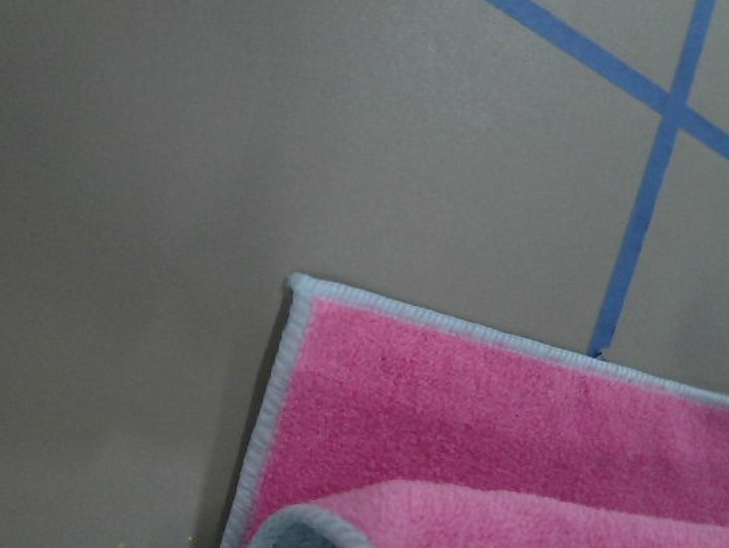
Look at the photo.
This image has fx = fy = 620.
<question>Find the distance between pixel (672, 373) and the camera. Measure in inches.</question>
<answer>I'd say 10.3 inches.</answer>
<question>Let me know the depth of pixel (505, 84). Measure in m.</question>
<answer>Estimated at 0.230 meters.</answer>
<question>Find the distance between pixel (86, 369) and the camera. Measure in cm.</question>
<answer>17.7 centimeters.</answer>
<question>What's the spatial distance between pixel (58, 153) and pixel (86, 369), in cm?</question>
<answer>About 6.3 centimeters.</answer>
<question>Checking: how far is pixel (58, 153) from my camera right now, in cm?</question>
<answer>I'd say 17.4 centimeters.</answer>
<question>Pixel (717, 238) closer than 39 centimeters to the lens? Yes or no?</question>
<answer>yes</answer>
